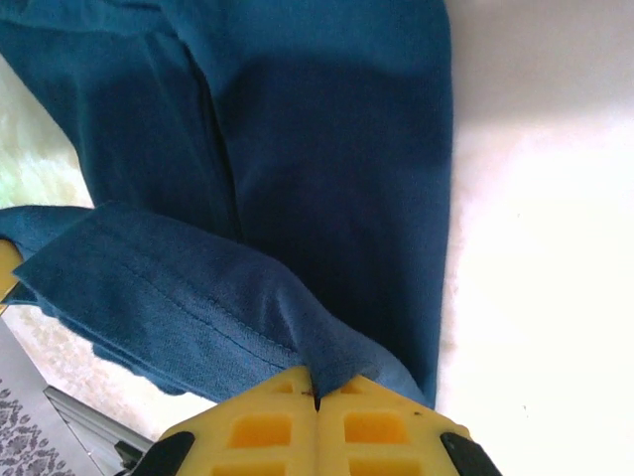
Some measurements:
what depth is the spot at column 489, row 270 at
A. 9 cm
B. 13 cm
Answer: B.
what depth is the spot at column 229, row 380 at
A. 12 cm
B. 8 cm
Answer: A.
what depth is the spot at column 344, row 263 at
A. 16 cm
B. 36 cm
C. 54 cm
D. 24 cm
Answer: A.
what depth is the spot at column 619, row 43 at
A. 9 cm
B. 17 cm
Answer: A.
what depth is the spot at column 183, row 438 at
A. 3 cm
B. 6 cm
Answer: B.
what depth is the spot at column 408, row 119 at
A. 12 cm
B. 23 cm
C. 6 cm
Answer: A.
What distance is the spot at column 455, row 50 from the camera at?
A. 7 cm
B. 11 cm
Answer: B.
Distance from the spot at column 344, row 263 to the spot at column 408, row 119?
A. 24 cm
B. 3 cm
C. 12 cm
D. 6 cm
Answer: D.
